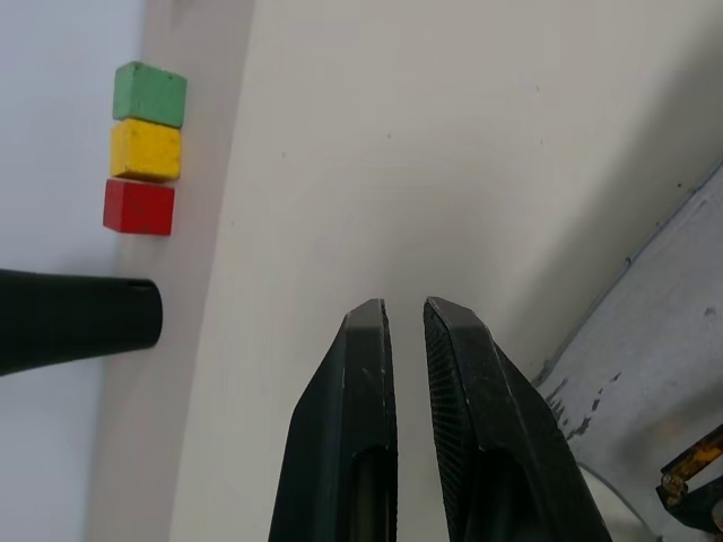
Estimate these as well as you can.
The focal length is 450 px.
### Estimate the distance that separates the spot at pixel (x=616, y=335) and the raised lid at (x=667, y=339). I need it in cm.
1.2 cm

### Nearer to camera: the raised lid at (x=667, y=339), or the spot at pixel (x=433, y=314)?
the spot at pixel (x=433, y=314)

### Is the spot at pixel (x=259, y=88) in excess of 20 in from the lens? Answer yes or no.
no

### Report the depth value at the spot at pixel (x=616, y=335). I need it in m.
0.124 m

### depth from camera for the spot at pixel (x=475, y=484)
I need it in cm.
6.1 cm

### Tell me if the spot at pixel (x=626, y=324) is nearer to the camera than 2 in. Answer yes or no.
no

